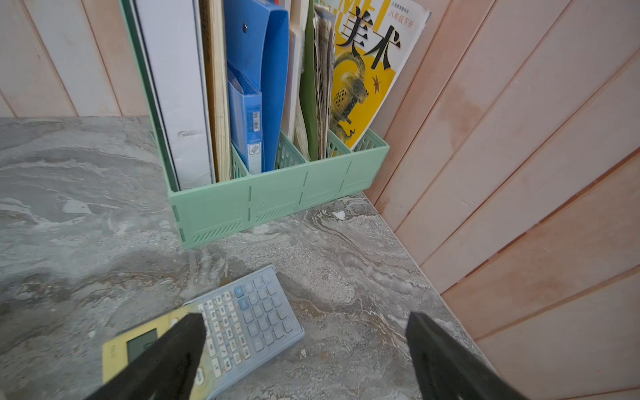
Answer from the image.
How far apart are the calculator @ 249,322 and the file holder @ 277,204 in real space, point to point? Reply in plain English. The actual distance between the calculator @ 249,322 and the file holder @ 277,204 is close to 142 mm.
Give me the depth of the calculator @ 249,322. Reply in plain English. The camera depth at the calculator @ 249,322 is 227 mm.
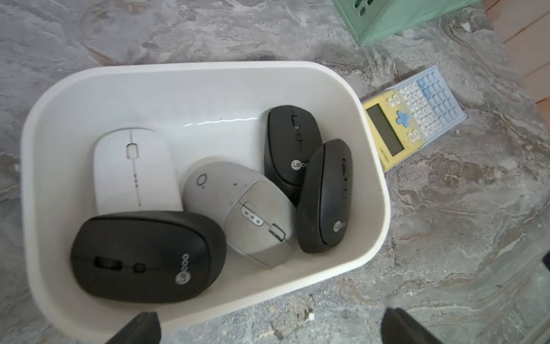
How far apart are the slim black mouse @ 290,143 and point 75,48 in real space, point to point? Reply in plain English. The actual distance between the slim black mouse @ 290,143 and point 75,48 is close to 213 mm.
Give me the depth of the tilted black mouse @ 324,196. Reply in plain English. The camera depth at the tilted black mouse @ 324,196 is 192 mm.
